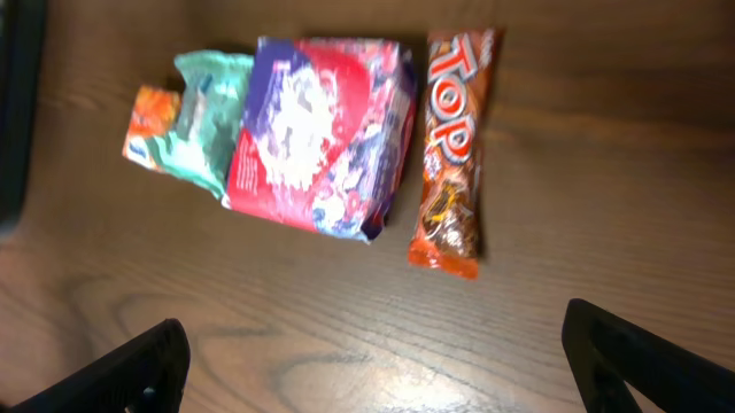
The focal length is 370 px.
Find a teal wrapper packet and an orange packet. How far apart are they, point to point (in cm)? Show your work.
Teal wrapper packet: pixel (198, 145), depth ≈ 31.2 cm
Orange packet: pixel (463, 51), depth ≈ 25.4 cm
Gap in the image plane ≈ 21.5 cm
Depth gap = 31.2 − 25.4 = 5.8 cm
Distance = √(gap in the image plane² + depth gap²) = √(21.5² + 5.8²) = 22.3 cm
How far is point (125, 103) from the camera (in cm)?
40.5
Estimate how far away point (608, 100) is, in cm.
23.7
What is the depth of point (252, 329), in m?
0.33
